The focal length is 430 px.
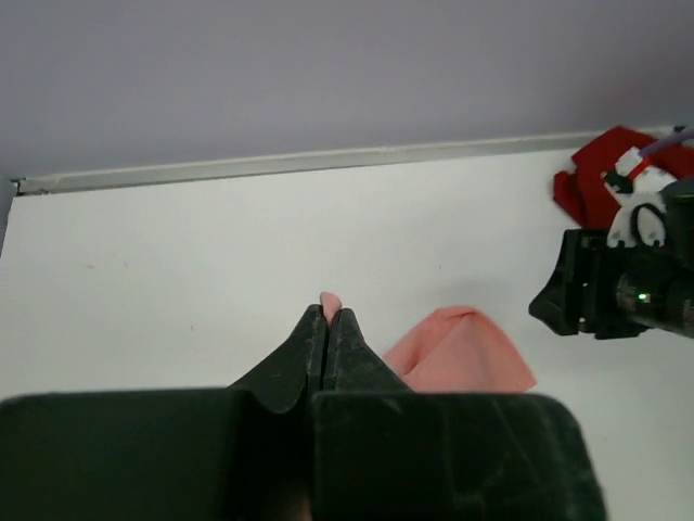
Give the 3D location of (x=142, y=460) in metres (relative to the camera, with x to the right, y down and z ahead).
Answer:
(-0.015, 0.014, 0.031)

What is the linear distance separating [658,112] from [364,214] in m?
0.554

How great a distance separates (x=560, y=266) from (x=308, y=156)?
1.482ft

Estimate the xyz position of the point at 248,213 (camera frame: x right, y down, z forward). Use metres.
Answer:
(-0.158, -0.083, 0.664)

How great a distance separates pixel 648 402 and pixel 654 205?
1.249ft

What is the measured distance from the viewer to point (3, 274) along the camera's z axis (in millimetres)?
611

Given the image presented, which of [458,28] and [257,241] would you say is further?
[257,241]

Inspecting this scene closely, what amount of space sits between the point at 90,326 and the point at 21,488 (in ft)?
2.142

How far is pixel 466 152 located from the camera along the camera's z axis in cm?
73.0

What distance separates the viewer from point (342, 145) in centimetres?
71.3

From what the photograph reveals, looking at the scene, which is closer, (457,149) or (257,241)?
(257,241)

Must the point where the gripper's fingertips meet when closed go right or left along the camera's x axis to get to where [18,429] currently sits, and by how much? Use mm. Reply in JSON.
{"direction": "left", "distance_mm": 20}

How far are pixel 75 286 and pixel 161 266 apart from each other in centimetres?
12.2

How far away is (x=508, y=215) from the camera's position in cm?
67.6

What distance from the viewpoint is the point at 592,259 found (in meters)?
0.372

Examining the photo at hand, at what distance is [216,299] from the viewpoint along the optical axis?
0.606 metres

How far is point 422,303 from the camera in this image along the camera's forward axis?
2.014 feet

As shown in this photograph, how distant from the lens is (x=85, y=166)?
0.682 metres

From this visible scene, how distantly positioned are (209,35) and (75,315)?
417mm

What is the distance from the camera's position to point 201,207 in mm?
665

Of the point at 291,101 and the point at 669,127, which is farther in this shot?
the point at 669,127

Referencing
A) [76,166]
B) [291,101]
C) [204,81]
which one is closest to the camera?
[204,81]

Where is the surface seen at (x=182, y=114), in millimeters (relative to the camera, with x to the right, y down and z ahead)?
(-240, -218, 605)

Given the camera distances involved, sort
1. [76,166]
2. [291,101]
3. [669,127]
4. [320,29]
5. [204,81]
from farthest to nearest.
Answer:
[669,127] → [76,166] → [291,101] → [204,81] → [320,29]

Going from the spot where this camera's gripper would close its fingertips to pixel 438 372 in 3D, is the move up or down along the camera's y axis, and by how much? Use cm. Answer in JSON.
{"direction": "down", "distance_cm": 12.3}

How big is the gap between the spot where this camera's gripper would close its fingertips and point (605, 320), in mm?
323

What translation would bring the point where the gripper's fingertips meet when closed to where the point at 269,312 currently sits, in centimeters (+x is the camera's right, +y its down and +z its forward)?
(-10.8, 4.8, 45.2)
